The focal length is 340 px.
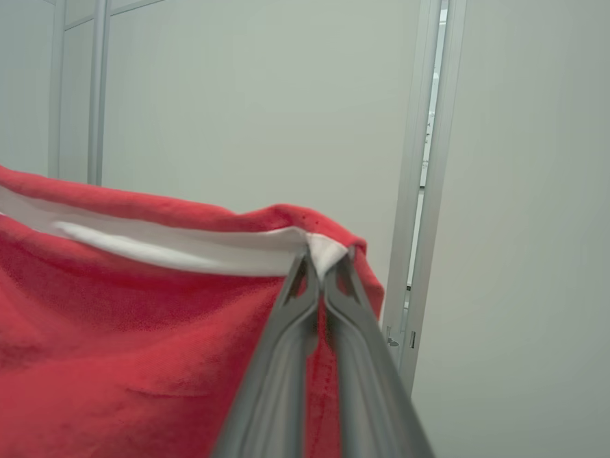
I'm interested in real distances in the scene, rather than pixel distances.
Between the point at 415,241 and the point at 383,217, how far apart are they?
6.8 centimetres

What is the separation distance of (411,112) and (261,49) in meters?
0.332

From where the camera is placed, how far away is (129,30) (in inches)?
32.96

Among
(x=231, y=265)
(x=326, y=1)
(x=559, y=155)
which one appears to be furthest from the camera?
(x=326, y=1)

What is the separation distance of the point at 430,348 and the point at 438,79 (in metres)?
0.462

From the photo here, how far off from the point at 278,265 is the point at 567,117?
1.794 feet

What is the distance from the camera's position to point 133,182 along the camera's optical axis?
0.865 metres

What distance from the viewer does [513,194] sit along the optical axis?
52.1cm

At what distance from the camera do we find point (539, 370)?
1.722ft

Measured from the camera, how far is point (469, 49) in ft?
1.719

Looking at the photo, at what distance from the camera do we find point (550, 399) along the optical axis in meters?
0.518

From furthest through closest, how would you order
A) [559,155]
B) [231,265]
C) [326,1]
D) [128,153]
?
[128,153] > [326,1] > [559,155] > [231,265]

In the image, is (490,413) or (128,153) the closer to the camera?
(490,413)

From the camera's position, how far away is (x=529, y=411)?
20.97 inches

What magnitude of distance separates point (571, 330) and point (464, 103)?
38.7cm

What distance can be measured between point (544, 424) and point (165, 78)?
1.023 metres

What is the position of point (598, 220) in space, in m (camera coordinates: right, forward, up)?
(0.427, 0.474, 0.012)

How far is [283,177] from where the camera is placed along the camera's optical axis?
2.226ft

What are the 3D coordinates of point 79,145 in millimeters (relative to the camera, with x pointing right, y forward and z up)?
(-633, 945, 236)

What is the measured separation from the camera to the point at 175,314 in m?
0.170

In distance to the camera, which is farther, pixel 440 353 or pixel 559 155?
pixel 440 353

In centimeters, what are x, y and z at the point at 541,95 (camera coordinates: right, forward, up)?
(35.3, 48.8, 19.8)

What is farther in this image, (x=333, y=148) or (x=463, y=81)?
(x=333, y=148)
